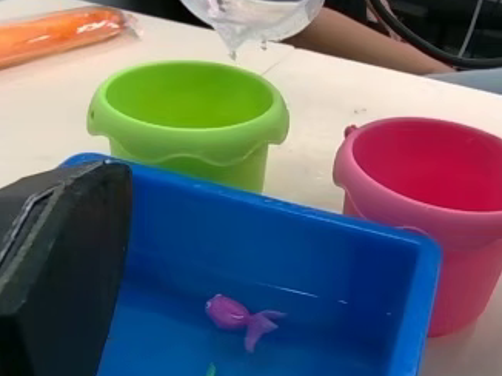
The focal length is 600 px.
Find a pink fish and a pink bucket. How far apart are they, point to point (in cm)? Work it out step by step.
Pink fish: at (228, 313), depth ≈ 31.9 cm
Pink bucket: at (447, 182), depth ≈ 37.9 cm
Offset across the image ≈ 14.9 cm
Depth offset = 37.9 - 31.9 = 6.0 cm
Total distance = √(offset across the image² + depth offset²) = √(14.9² + 6.0²) = 16.1 cm
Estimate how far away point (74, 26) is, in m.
0.70
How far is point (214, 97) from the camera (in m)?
0.41
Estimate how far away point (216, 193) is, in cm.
31.3
